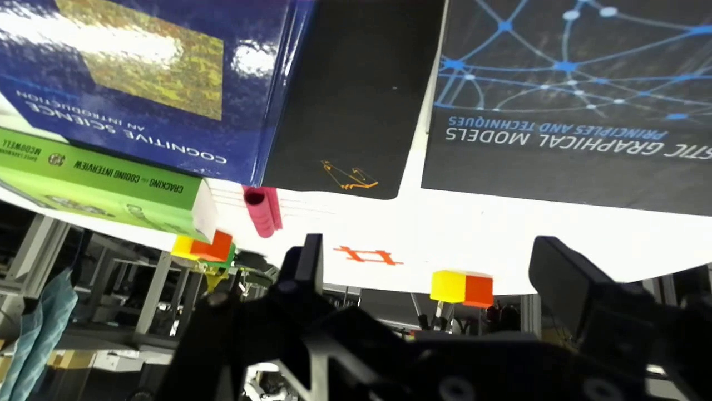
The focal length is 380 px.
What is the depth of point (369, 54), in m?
0.23
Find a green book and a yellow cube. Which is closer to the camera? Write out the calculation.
Green book: pixel (113, 187), depth ~ 43.3 cm
Yellow cube: pixel (448, 286), depth ~ 71.9 cm
Compare the depths: 43.3 < 71.9
Closer: green book
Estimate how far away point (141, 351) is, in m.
2.83
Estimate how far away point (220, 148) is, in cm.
29.1
